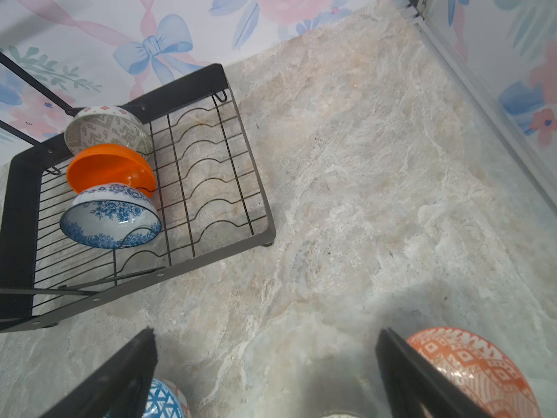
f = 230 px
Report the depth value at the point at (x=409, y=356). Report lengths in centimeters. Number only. 8.2
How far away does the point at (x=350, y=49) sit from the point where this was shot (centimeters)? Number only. 43.2
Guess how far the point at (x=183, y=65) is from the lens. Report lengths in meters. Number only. 0.456
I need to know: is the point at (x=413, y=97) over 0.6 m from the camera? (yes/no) No
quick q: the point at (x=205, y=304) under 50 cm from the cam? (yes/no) Yes
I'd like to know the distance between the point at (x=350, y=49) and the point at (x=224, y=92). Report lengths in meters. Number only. 0.239
